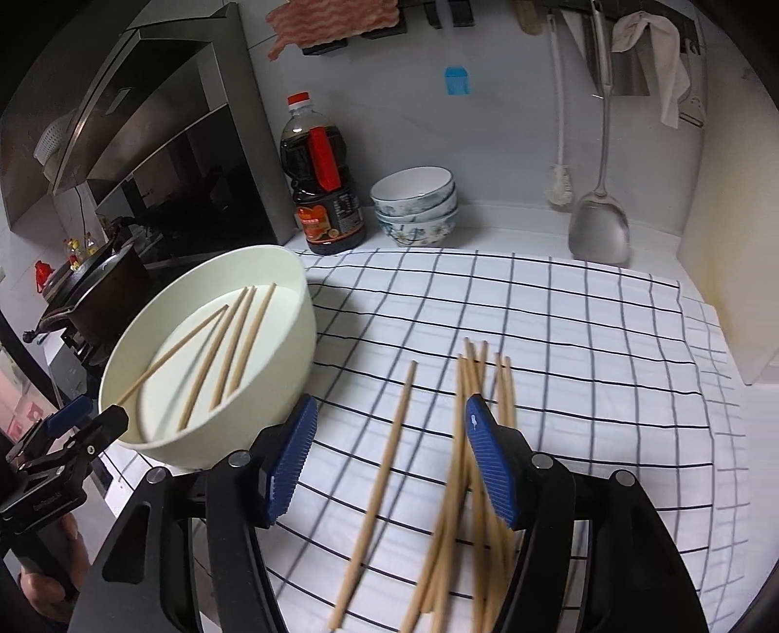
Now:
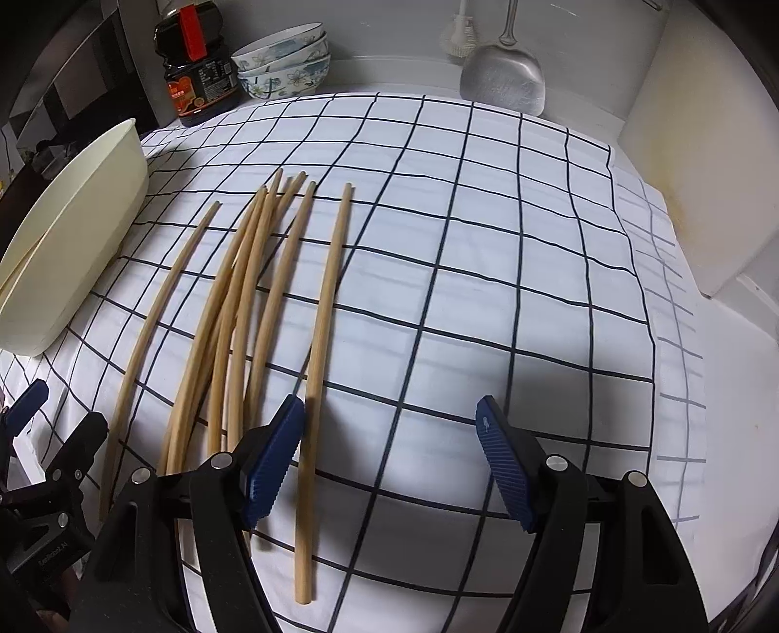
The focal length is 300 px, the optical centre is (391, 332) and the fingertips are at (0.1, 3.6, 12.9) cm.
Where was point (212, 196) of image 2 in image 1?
[404, 354]
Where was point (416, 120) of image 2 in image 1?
[549, 285]
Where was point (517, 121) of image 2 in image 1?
[617, 277]
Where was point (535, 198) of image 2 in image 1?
[639, 350]
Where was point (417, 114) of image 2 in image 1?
[549, 278]
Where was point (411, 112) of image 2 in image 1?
[545, 276]
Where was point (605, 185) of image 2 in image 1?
[678, 321]
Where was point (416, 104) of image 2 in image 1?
[546, 267]
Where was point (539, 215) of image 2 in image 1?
[642, 365]
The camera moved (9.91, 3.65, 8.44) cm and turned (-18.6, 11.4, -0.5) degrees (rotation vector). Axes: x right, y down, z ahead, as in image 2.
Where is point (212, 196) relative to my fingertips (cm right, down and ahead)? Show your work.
In image 1: (404, 354)
Lens distortion: too large to triangulate
Estimated depth ≈ 19.2 cm
Right of the camera ≈ -14.4 cm
Down from the camera ≈ -10.9 cm
Offset = (right, down, depth) − fingertips = (-14.4, -10.9, 19.2) − (0.1, 3.6, 12.9) = (-14.5, -14.5, 6.3) cm
Between the fingers? no
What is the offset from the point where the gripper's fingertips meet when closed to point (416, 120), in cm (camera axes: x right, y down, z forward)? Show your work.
In image 1: (549, 285)
Lens distortion: too large to triangulate
Estimated depth ≈ 22.0 cm
Right of the camera ≈ 2.2 cm
Down from the camera ≈ -19.1 cm
Offset = (right, down, depth) − fingertips = (2.2, -19.1, 22.0) − (0.1, 3.6, 12.9) = (2.1, -22.7, 9.1) cm
Between the fingers? no
